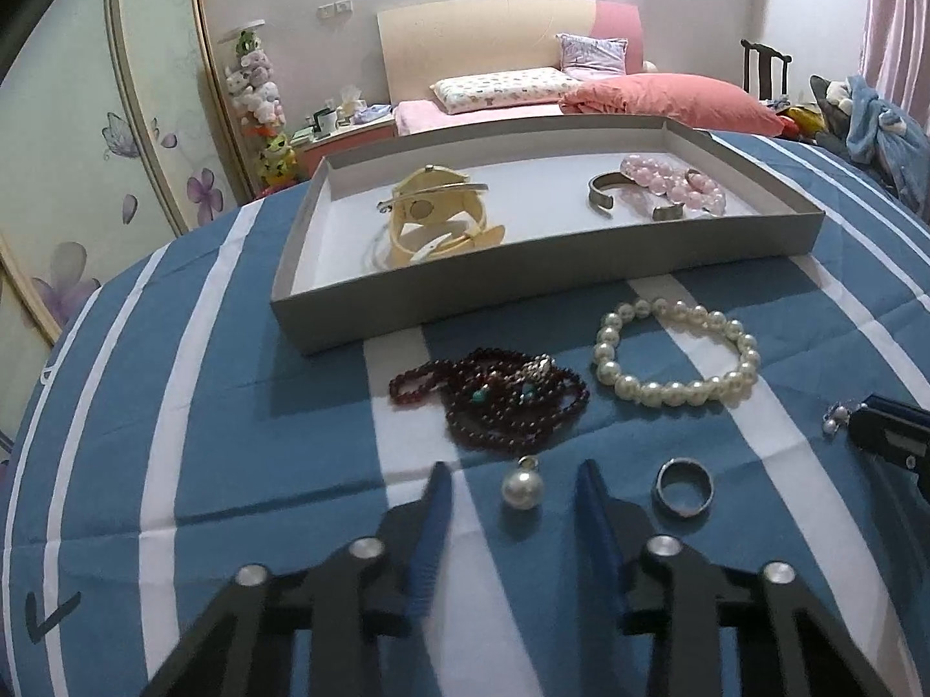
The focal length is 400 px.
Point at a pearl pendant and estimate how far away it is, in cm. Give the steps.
Location: (522, 488)
Opposite edges: (517, 464), (527, 510)
Size in the image = sqrt((527 - 517)^2 + (510 - 464)^2) = 47 px
Real size ≈ 1.5 cm
Distance from the camera = focal length * real size / size in the image = 400 * 1.5 / 47 = 12.8 cm
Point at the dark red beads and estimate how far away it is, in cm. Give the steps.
Location: (498, 401)
Opposite edges: (389, 387), (582, 412)
Size in the image = sqrt((582 - 389)^2 + (412 - 387)^2) = 195 px
Real size ≈ 7.6 cm
Distance from the camera = focal length * real size / size in the image = 400 * 7.6 / 195 = 15.6 cm
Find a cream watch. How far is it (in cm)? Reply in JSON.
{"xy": [433, 220], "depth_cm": 22.9}
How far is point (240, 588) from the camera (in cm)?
5.7
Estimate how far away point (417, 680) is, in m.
0.09
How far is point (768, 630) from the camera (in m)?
0.05
